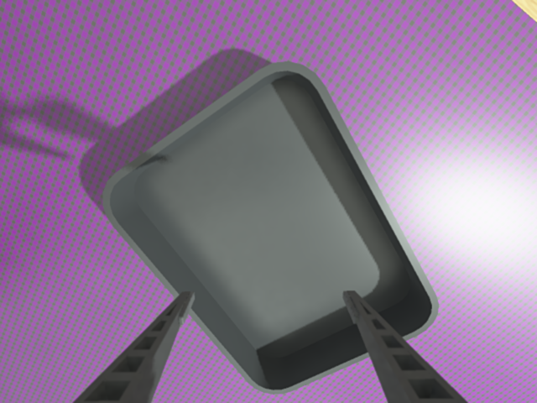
To line the gripper up with the spot at pixel (409, 157), it should move 146 mm to the right and 57 mm up.
Measured left/right from the fingertips, the tray seen at (272, 230) sits 5 mm to the right.
Only counting the approach direction, the tray seen at (272, 230) is forward of the fingertip plane by 147 mm.
In the gripper frame, the vertical correction needed to align with the spot at pixel (436, 193) is 19 mm up.
With respect to the gripper tips, the lateral displacement of the spot at pixel (436, 193) is 182 mm to the right.
Right now, the spot at pixel (66, 306) is 333 mm from the gripper tips.
The spot at pixel (436, 193) lies at roughly 276 mm from the camera.
